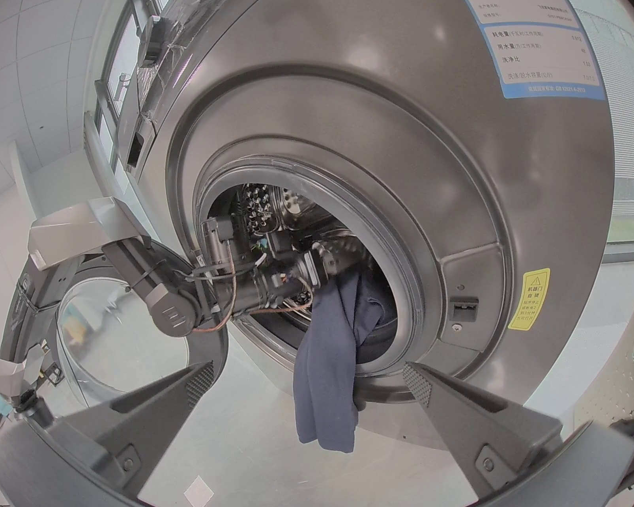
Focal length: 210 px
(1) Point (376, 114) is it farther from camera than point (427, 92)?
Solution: yep
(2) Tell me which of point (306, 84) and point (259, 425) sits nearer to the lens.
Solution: point (306, 84)
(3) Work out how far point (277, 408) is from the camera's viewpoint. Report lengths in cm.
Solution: 54.1 cm
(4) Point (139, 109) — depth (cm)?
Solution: 17.1 cm
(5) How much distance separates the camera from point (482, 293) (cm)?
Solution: 12.2 cm
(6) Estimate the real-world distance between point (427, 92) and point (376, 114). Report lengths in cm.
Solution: 3.0 cm
